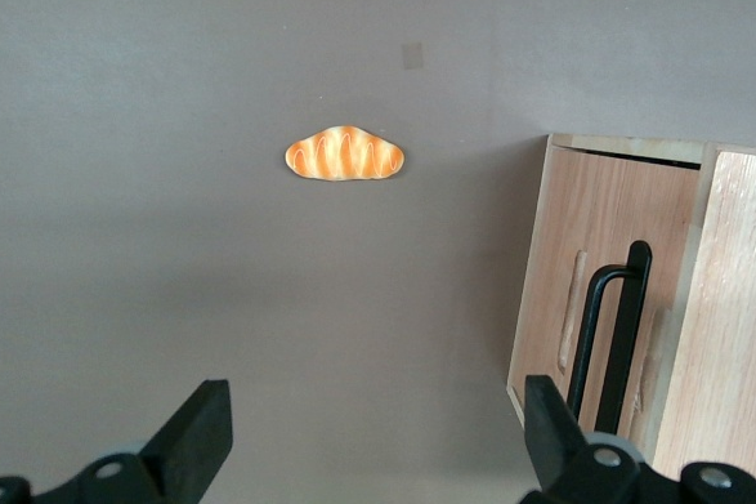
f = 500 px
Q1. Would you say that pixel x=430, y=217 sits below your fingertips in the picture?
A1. no

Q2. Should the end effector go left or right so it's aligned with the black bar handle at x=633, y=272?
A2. right

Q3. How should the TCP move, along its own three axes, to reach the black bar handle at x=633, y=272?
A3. right 17.3 cm, down 3.1 cm, forward 19.3 cm

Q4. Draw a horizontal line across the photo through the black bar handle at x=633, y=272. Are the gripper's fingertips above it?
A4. no

